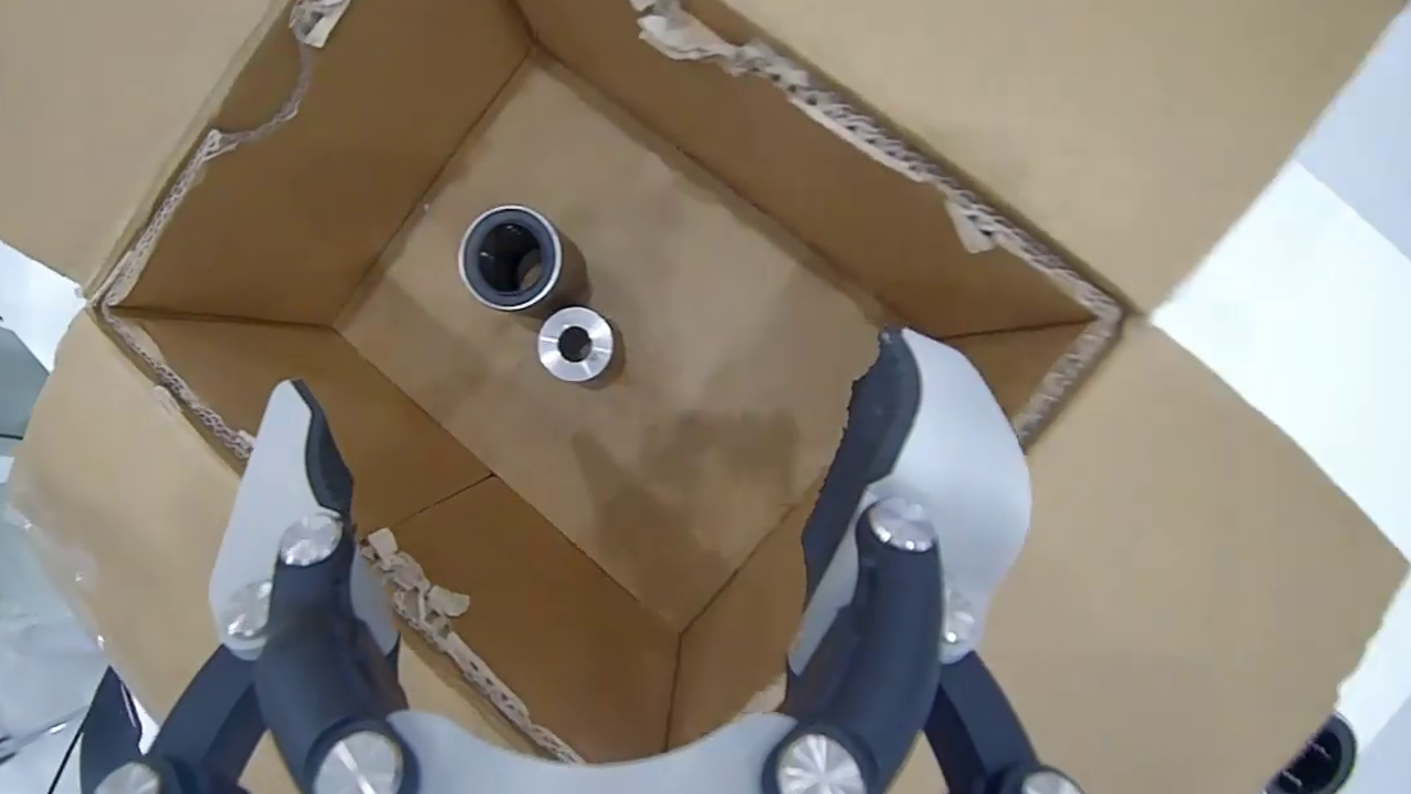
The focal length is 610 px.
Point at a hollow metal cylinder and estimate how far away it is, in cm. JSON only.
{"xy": [516, 263], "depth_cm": 32.0}
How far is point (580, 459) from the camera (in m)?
0.358
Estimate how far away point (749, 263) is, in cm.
34.1
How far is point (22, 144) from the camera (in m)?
0.214
